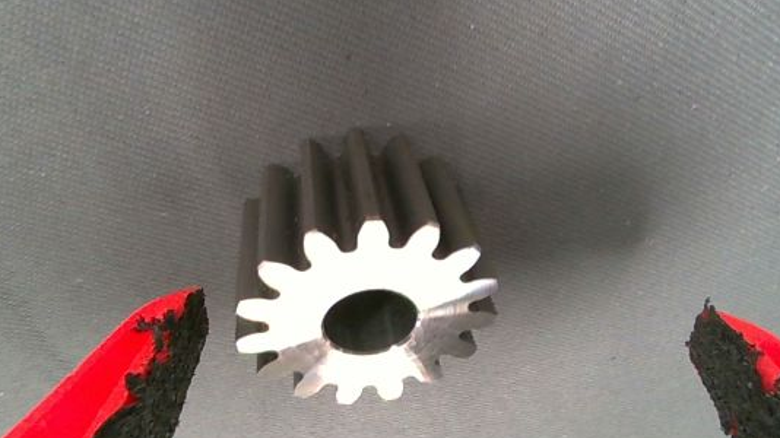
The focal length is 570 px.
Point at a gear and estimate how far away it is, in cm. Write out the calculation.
Pixel: (362, 279)
Edges: (238, 267), (485, 267)
Span in pixels = 485 − 238 = 247 px
Real span ≈ 3.9 cm
Depth = focal length × real span ÷ span in pixels = 570 × 3.9 ÷ 247 = 9.0 cm
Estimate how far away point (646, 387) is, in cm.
16.5
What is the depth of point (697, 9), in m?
0.097
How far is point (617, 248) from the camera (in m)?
0.128
